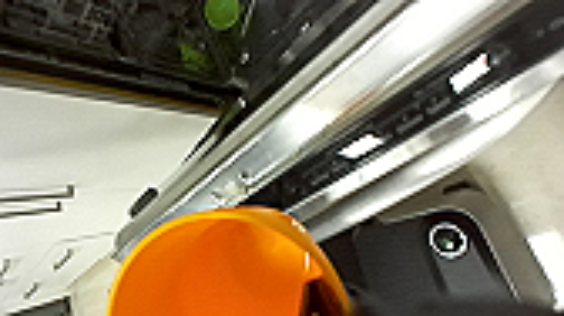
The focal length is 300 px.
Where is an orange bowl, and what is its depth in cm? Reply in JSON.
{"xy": [223, 273], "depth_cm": 16.3}
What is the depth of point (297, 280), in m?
0.161
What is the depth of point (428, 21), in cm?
19.7
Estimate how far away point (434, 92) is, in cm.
23.6
